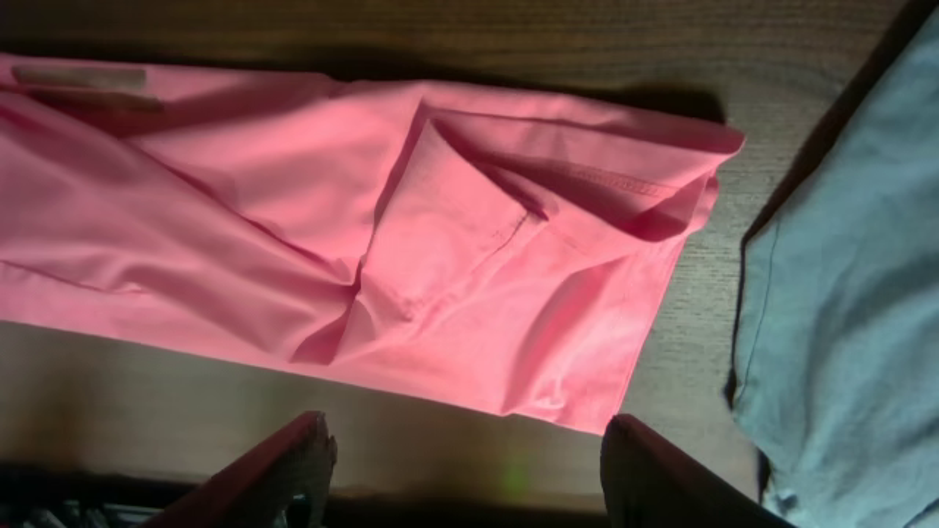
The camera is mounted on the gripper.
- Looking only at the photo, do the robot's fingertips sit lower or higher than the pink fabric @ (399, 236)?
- Lower.
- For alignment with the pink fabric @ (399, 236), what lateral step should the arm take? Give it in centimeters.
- Left: 2.9 cm.
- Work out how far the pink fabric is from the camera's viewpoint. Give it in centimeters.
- About 20.4 cm.
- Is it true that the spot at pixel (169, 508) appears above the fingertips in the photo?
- No.
